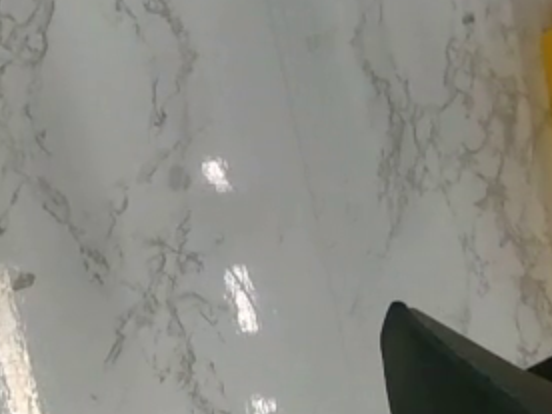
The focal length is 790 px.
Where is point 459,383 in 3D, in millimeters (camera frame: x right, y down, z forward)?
(25, 25, 113)

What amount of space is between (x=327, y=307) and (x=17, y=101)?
0.649ft

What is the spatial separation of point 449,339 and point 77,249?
0.811 feet

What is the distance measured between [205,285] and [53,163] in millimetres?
97

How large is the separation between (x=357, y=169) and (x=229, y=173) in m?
0.09

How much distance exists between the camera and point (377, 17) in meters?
0.47

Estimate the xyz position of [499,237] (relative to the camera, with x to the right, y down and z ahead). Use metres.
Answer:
(0.140, 0.019, 0.523)

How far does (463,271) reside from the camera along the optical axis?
1.640 feet

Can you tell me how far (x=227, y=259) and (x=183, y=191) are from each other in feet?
0.14

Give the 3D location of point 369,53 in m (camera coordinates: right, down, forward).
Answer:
(0.052, -0.089, 0.467)

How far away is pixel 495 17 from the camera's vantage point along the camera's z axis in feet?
1.77

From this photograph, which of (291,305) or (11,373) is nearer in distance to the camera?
(11,373)

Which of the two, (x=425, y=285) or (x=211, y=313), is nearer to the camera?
(x=211, y=313)

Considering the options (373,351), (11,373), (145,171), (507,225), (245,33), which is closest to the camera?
(11,373)

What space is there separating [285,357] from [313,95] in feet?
0.47

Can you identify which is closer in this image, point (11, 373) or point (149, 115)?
point (11, 373)

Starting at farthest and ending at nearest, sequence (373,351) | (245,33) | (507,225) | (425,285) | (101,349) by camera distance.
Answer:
(507,225), (425,285), (373,351), (245,33), (101,349)

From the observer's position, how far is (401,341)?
0.460ft

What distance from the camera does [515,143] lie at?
1.775 feet

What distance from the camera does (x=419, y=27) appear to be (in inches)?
19.49

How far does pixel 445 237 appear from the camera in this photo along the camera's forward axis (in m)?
0.49

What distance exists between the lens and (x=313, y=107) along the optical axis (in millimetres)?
437

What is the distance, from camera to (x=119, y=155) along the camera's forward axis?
0.36 meters
